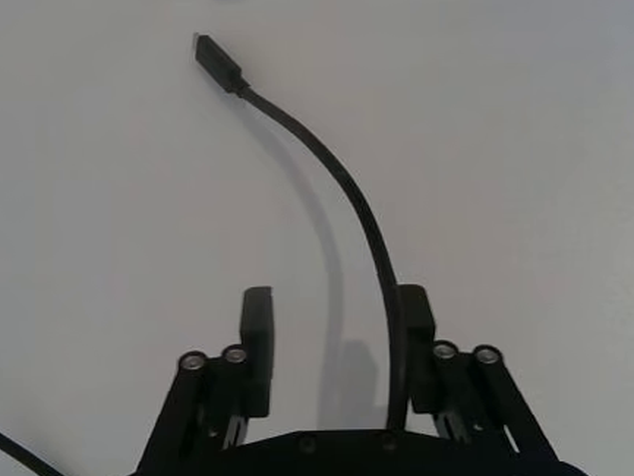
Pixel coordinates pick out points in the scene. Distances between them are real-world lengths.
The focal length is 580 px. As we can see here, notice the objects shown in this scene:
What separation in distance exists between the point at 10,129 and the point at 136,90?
0.062 meters

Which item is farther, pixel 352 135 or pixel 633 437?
pixel 352 135

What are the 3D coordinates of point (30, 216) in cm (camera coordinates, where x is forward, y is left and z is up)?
(24.8, 12.4, 0.9)

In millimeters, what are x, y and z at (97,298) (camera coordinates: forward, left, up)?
(228, 88, -24)

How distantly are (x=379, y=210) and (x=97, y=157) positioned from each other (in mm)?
127

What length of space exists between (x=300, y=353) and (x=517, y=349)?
0.257 ft

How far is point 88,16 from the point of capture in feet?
0.947

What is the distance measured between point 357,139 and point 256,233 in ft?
0.194

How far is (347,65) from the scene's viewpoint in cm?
26.3

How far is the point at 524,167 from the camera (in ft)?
0.770

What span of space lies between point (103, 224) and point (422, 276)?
0.133 meters

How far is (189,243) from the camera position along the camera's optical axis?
0.234 m

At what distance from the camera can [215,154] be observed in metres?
0.250

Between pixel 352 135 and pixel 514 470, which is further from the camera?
pixel 352 135

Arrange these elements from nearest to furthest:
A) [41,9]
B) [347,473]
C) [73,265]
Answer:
[347,473], [73,265], [41,9]

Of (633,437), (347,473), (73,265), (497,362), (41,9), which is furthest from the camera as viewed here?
(41,9)

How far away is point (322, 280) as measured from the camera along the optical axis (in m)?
0.223

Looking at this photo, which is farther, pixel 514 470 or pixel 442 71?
pixel 442 71

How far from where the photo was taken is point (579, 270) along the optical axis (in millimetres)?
216

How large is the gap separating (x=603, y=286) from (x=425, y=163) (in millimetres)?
83

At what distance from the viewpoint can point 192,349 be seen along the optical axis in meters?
0.215

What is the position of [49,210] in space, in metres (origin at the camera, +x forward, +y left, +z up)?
(0.248, 0.116, 0.012)

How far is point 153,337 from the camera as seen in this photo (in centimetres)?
21.9
